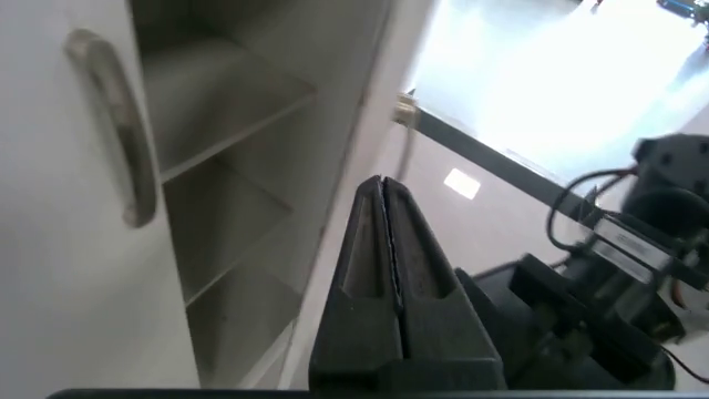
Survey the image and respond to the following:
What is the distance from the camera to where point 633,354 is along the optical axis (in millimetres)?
241

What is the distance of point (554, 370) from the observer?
0.247 m

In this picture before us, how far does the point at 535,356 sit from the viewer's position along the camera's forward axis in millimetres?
253

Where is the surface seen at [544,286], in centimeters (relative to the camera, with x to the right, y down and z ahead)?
(14.8, 6.3, 27.7)

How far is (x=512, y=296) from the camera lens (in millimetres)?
313

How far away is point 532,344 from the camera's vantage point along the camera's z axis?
26.2 centimetres

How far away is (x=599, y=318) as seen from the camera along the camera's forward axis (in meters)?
0.250

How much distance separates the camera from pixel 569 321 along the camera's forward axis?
0.852 feet

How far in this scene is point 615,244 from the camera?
252 mm

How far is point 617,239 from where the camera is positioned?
251 mm
